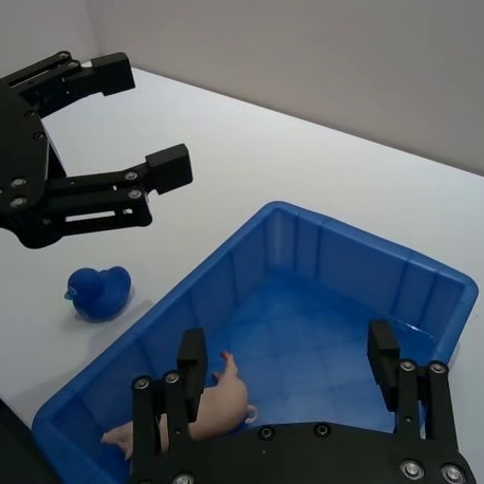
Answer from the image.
When the pink animal doll at [216, 410] and the blue duck doll at [100, 292] are compared by camera distance, the farther is the blue duck doll.
The blue duck doll at [100, 292] has a width of 5.2 cm.
The segment joining the ribbed box at [372, 242] and the blue duck doll at [100, 292] has a length of 22.5 cm.
